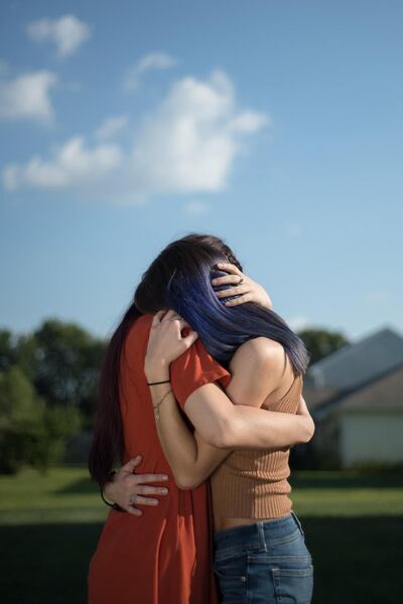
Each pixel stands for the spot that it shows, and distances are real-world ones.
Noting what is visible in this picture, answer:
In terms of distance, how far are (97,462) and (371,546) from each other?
26.7 feet

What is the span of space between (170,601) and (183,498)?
34cm

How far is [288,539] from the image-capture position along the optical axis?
2.66m

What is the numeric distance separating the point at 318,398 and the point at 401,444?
7.23 meters

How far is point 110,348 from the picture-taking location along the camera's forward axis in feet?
9.51

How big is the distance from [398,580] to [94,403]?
59.2 m

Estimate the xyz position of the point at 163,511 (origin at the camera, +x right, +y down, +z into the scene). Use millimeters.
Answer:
(-133, 741, 2682)

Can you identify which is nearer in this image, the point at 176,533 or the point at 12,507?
the point at 176,533

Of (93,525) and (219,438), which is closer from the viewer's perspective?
(219,438)

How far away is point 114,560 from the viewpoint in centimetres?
266

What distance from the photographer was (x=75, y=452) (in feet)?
149

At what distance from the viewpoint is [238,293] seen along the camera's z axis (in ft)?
9.20

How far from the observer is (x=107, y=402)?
2.85 metres

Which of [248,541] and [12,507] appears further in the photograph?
[12,507]

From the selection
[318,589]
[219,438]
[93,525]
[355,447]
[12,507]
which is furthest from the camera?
[355,447]

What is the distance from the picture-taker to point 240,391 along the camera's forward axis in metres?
2.59

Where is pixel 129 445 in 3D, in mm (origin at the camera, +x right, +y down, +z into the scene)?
(-271, 540, 2855)

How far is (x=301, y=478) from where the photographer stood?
28328 millimetres

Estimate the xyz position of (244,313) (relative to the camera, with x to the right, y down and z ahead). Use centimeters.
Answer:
(15, 4, 272)

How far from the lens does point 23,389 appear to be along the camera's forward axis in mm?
44844

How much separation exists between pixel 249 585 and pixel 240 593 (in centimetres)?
5

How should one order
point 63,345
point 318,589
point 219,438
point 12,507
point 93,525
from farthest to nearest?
point 63,345
point 12,507
point 93,525
point 318,589
point 219,438

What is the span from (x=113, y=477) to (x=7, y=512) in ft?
43.1
